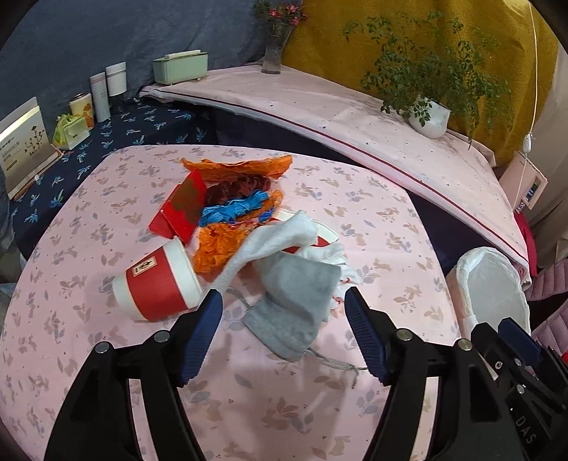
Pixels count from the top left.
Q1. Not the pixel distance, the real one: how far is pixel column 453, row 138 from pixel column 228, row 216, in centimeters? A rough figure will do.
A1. 104

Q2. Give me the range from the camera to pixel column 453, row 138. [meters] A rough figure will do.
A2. 0.74

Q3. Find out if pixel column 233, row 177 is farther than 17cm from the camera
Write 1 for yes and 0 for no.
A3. 1

